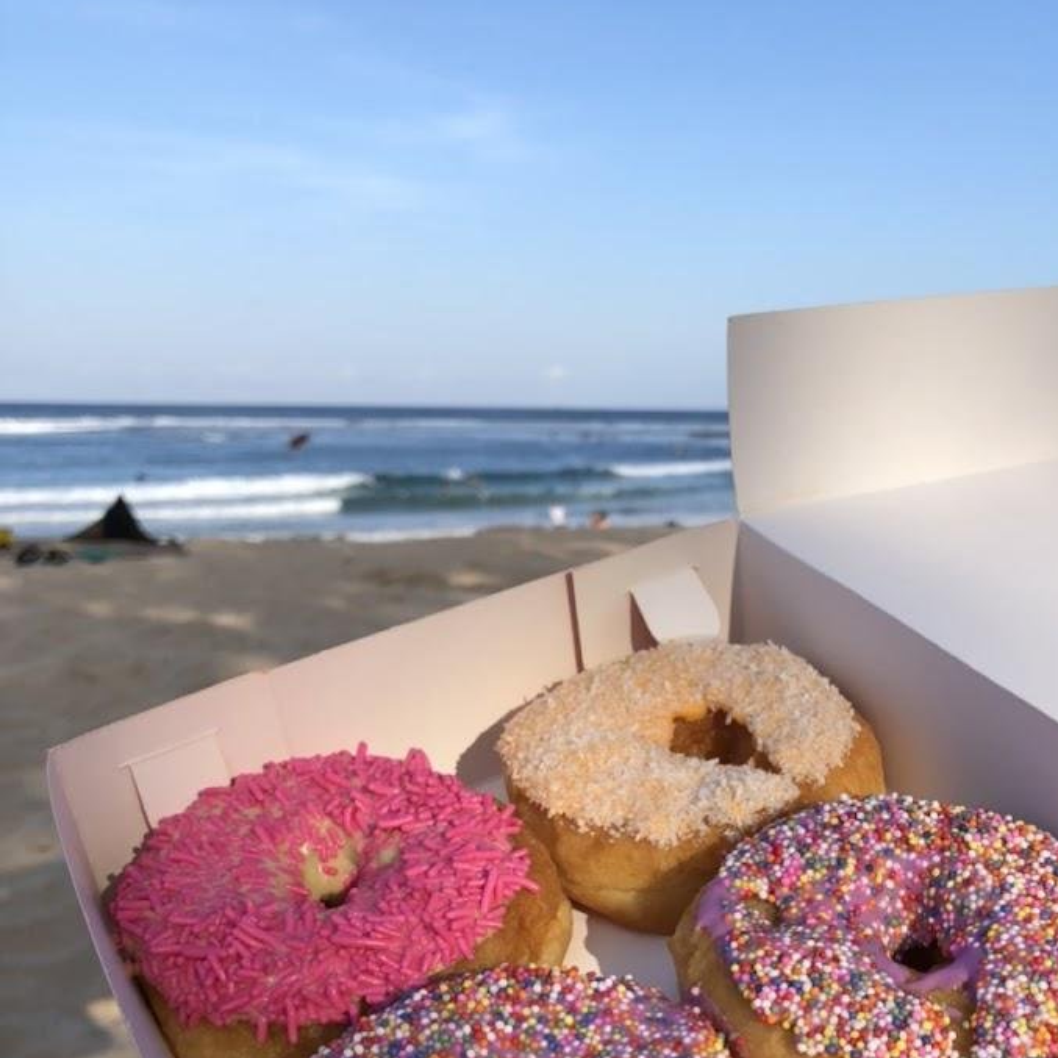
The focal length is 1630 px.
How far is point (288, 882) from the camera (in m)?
0.331
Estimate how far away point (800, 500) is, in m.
0.410
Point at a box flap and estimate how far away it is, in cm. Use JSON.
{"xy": [910, 391], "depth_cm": 41.3}
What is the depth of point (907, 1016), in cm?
29.9
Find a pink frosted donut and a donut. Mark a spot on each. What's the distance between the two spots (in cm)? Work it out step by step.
Pink frosted donut: at (321, 907), depth ≈ 32.9 cm
Donut: at (910, 977), depth ≈ 31.9 cm
Difference in the image plane ≈ 11.8 cm
Depth difference = 32.9 - 31.9 = 1.0 cm
Distance = √(difference in the image plane² + depth difference²) = √(11.8² + 1.0²) = 11.8 cm
